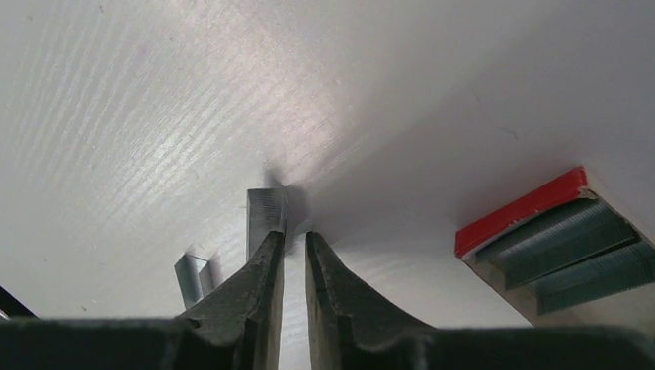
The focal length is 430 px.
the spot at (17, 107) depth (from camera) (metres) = 0.166
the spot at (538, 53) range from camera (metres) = 0.095
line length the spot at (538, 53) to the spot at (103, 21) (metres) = 0.122
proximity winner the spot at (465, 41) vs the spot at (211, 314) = spot at (211, 314)
